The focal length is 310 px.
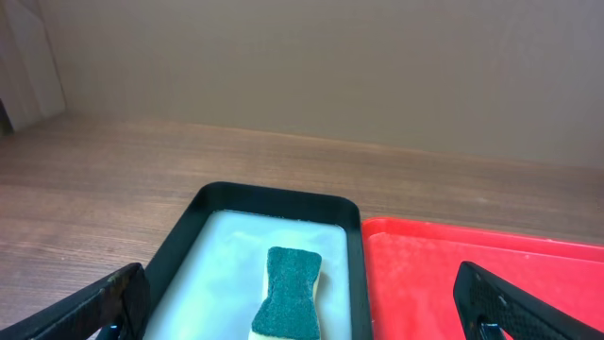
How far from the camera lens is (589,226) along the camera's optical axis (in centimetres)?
43.2

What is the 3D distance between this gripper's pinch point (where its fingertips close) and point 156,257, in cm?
21.0

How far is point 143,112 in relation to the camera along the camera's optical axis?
62.5 centimetres

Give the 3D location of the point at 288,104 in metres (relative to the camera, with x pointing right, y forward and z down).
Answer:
(-0.028, 0.595, -0.129)

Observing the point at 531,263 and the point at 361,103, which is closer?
the point at 531,263

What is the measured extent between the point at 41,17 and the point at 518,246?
0.839 meters

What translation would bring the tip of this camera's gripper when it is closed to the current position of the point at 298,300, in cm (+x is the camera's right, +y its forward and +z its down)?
(-0.3, 15.7, 7.3)

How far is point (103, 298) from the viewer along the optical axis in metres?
0.075

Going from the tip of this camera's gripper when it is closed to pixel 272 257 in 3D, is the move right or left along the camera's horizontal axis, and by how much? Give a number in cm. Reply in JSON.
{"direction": "left", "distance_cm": 2.8}

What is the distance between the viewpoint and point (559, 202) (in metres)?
0.482

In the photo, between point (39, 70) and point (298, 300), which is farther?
point (39, 70)

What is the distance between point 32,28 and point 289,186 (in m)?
0.543

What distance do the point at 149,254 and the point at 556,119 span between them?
0.712 meters

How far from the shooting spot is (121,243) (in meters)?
0.327

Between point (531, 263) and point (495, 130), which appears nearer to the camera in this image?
point (531, 263)

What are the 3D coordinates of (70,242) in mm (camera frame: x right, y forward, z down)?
(-246, 321, 75)

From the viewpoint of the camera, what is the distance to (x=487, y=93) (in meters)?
0.558

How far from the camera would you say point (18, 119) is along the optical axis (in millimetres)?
539

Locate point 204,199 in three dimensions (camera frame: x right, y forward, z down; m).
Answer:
(-0.115, 0.357, 0.034)

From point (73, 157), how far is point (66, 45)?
25.0cm

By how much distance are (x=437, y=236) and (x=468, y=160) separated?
282mm

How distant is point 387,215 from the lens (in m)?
0.414

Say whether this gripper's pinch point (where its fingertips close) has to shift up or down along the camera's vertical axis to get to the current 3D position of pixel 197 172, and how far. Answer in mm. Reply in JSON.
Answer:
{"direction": "up", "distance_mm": 32}

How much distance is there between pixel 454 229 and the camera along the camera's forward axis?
37.4cm

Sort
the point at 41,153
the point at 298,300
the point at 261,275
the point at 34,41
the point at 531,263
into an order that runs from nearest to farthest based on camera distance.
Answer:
the point at 298,300 → the point at 261,275 → the point at 531,263 → the point at 41,153 → the point at 34,41

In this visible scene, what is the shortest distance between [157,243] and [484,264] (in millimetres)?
365

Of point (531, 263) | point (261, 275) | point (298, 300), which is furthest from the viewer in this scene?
point (531, 263)
